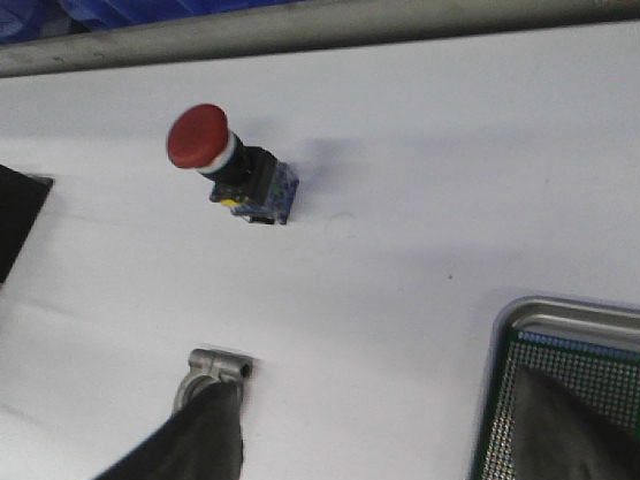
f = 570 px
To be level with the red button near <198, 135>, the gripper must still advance 20.0 cm.
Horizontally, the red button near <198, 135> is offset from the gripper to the left.
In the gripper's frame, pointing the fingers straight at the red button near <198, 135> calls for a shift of 9.1 cm left and 3.0 cm up.
